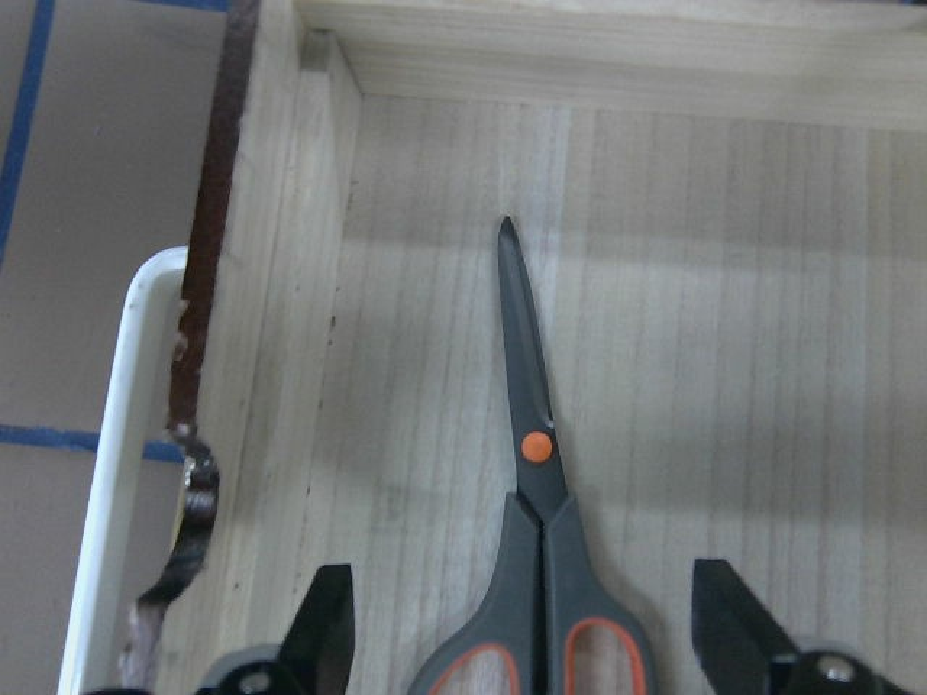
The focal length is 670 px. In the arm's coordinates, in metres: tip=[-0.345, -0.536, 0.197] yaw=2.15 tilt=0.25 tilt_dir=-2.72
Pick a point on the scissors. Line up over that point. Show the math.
Scissors: pixel (545, 594)
Going straight down, the gripper lands at: (493, 542)
Gap right in the image ≈ 0.018 m
Gap up in the image ≈ -0.018 m
Image right, in the arm's axes = (cos(yaw), sin(yaw)) = (cos(2.15), sin(2.15)) = (-0.547, 0.837)
Image up, in the arm's axes = (-sin(yaw), cos(yaw)) = (-0.837, -0.547)
Move = gap right · image right + gap up · image up = 0.018 · (-0.547, 0.837) + (-0.018) · (-0.837, -0.547) = (0.005, 0.025) m
Goal = tip + move = (-0.345, -0.536) + (0.005, 0.025) = (-0.340, -0.511) m
Distance to move = √(0.005² + 0.025²) = 0.025 m
Lined up before the move (within 0.02 m)? 0.025 ≥ 0.02, so no
